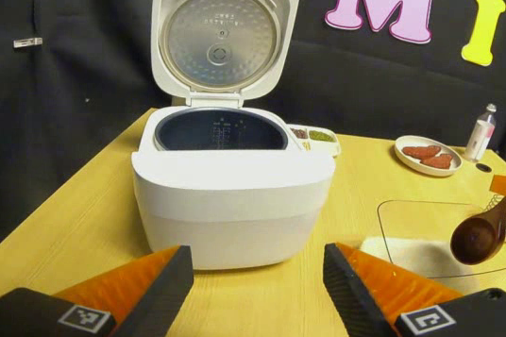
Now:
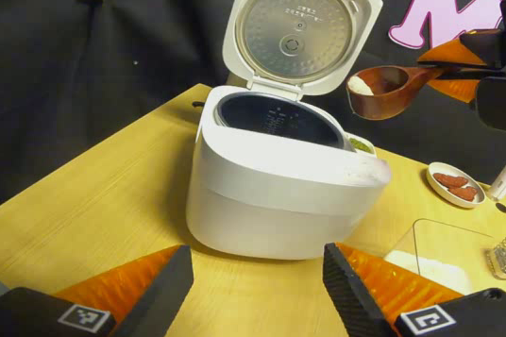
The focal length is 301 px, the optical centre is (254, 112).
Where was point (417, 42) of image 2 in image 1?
[355, 21]
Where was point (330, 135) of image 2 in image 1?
[276, 136]
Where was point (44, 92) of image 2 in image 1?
[8, 143]
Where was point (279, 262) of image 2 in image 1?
[251, 270]
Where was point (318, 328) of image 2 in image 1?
[307, 330]
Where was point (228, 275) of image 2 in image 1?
[203, 290]
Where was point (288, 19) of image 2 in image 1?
[209, 29]
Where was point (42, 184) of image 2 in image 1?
[17, 233]
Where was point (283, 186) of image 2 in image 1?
[223, 199]
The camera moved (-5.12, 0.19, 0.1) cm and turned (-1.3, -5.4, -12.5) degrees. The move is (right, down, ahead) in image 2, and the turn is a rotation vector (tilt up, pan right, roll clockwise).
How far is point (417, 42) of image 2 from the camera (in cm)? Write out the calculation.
Match in image 1: (355, 21)
Lens distortion: too large to triangulate
Depth: about 77.1 cm
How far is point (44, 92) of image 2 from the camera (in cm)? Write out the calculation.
Match in image 1: (8, 143)
Lens distortion: too large to triangulate
Depth: about 76.6 cm
